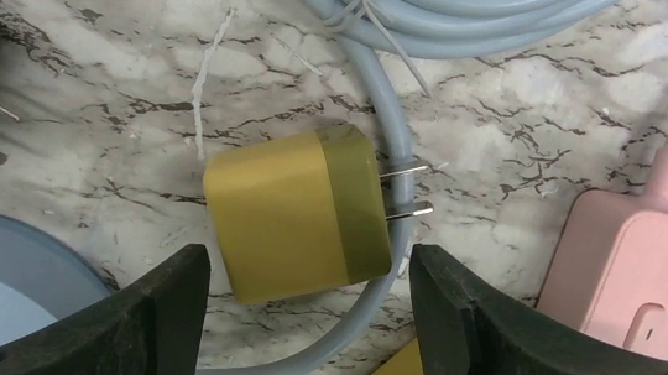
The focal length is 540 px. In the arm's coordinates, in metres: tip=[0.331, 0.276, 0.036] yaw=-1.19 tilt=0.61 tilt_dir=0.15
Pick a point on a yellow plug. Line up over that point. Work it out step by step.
Yellow plug: at (295, 212)
Going straight down, the gripper lands at: (310, 254)
Error right in the image ≈ -0.005 m
Error up in the image ≈ 0.015 m
Image right, in the arm's axes = (cos(yaw), sin(yaw)) = (cos(-1.19), sin(-1.19)) = (0.372, -0.928)
Image up, in the arm's axes = (-sin(yaw), cos(yaw)) = (0.928, 0.372)
Move = error right · image right + error up · image up = -0.005 · (0.372, -0.928) + 0.015 · (0.928, 0.372) = (0.012, 0.010) m
New position = tip + move = (0.331, 0.276) + (0.012, 0.010) = (0.343, 0.286) m
Distance to move = √(0.012² + 0.010²) = 0.016 m
Lined up to begin with (within 0.02 m)? 0.016 < 0.02, so yes
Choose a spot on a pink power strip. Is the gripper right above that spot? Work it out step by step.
Pink power strip: at (635, 272)
Going straight down, the gripper lands at: (310, 254)
Error right in the image ≈ 0.098 m
Error up in the image ≈ -0.011 m
Image right, in the arm's axes = (cos(yaw), sin(yaw)) = (cos(-1.19), sin(-1.19)) = (0.372, -0.928)
Image up, in the arm's axes = (-sin(yaw), cos(yaw)) = (0.928, 0.372)
Move = error right · image right + error up · image up = 0.098 · (0.372, -0.928) + (-0.011) · (0.928, 0.372) = (0.026, -0.095) m
New position = tip + move = (0.331, 0.276) + (0.026, -0.095) = (0.357, 0.181) m
Distance to move = √(0.026² + (-0.095)²) = 0.098 m
Lined up (within 0.02 m)? 0.098 ≥ 0.02, so no
